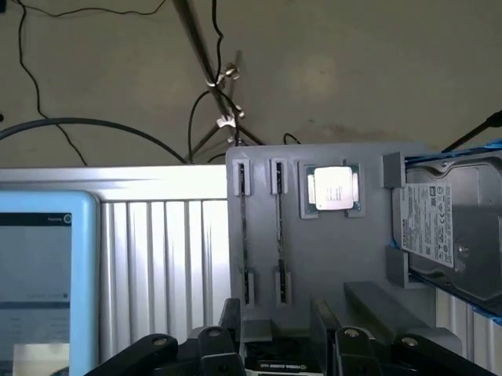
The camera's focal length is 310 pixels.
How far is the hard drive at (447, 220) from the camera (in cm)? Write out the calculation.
Actual size ≈ 10.2 cm
Opposite edges: (447, 157), (447, 291)
Size in the image = 291 − 157 = 134 px
Depth = focal length × actual size / size in the image = 310 × 10.2 / 134 = 23.6 cm
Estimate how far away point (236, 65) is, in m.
1.176
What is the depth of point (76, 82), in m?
1.180
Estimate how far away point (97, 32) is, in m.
1.183
